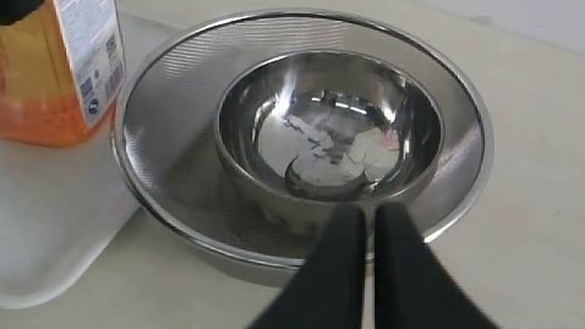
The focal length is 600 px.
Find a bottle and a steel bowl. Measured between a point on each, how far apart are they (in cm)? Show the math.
Bottle: pixel (56, 54), depth ≈ 37.6 cm
Steel bowl: pixel (323, 127), depth ≈ 42.0 cm
Difference in the image plane ≈ 16.7 cm
Depth difference = 42.0 − 37.6 = 4.4 cm
Distance = √(difference in the image plane² + depth difference²) = √(16.7² + 4.4²) = 17.3 cm
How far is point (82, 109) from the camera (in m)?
0.41
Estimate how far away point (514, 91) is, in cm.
54.3
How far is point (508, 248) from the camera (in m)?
0.41
